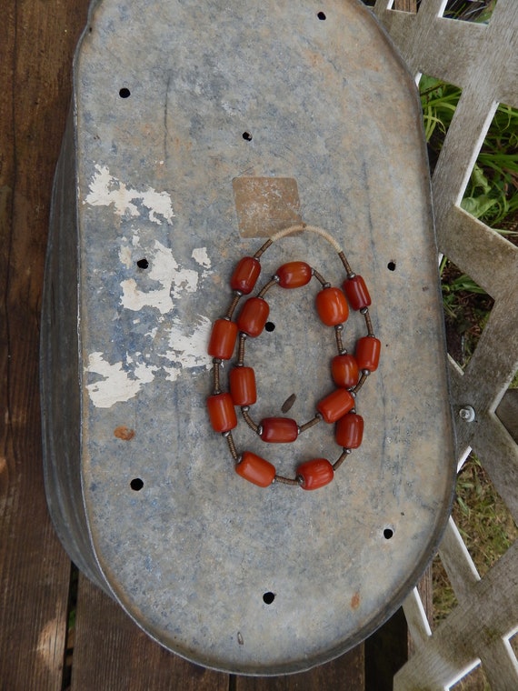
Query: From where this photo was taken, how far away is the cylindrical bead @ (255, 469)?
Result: Roughly 62.0 centimeters.
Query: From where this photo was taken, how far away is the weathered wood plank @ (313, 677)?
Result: Roughly 80.4 centimeters.
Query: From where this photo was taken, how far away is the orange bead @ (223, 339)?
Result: Roughly 61.6 centimeters.
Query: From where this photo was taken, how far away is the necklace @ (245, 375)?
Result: Roughly 61.9 centimeters.
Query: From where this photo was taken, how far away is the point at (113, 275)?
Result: Roughly 59.9 centimeters.
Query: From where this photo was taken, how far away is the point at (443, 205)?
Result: Roughly 76.9 centimeters.
